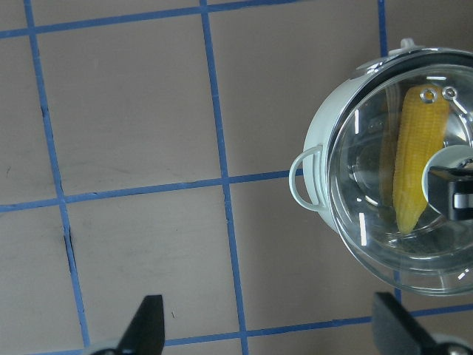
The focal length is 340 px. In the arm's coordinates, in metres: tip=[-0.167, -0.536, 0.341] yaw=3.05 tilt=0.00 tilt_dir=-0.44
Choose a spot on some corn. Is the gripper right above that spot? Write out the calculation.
Corn: at (414, 163)
Spot straight below the gripper: (247, 193)
Offset right in the image: about 0.194 m
Offset up in the image: about 0.048 m
Image right, in the arm's axes = (cos(yaw), sin(yaw)) = (cos(3.05), sin(3.05)) = (-0.996, 0.091)
Image up, in the arm's axes = (-sin(yaw), cos(yaw)) = (-0.091, -0.996)
Move = offset right * image right + offset up * image up = 0.194 * (-0.996, 0.091) + 0.048 * (-0.091, -0.996) = (-0.198, -0.030) m
Target = tip + move = (-0.167, -0.536) + (-0.198, -0.030) = (-0.365, -0.566) m
Length of the move = sqrt((-0.198)^2 + (-0.030)^2) = 0.200 m
Lined up (within 0.02 m)? 0.200 >= 0.02, so no
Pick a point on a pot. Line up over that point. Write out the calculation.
Pot: at (315, 159)
Spot straight below the gripper: (247, 193)
Offset right in the image: about 0.073 m
Offset up in the image: about 0.054 m
Image right, in the arm's axes = (cos(yaw), sin(yaw)) = (cos(3.05), sin(3.05)) = (-0.996, 0.091)
Image up, in the arm's axes = (-sin(yaw), cos(yaw)) = (-0.091, -0.996)
Move = offset right * image right + offset up * image up = 0.073 * (-0.996, 0.091) + 0.054 * (-0.091, -0.996) = (-0.078, -0.047) m
Target = tip + move = (-0.167, -0.536) + (-0.078, -0.047) = (-0.245, -0.583) m
Length of the move = sqrt((-0.078)^2 + (-0.047)^2) = 0.091 m
Lined up before the move (within 0.02 m)? 0.091 >= 0.02, so no
